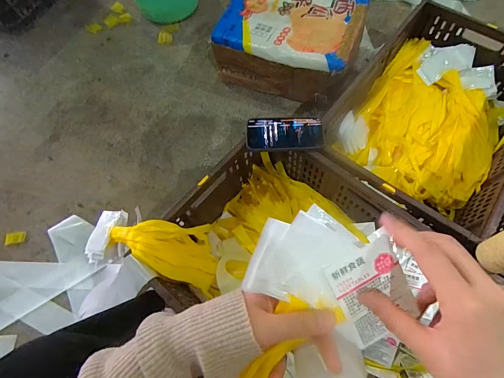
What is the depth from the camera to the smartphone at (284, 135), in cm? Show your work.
Opposite edges: (245, 135), (323, 133)
Physical size parallel to the image plane ≈ 16.7 cm
Size in the image = √((323 − 245)² + (135 − 133)²) = 78 px
Focal length ≈ 300 px
Distance = focal length × physical size / size in the image = 300 × 16.7 / 78 = 64.2 cm
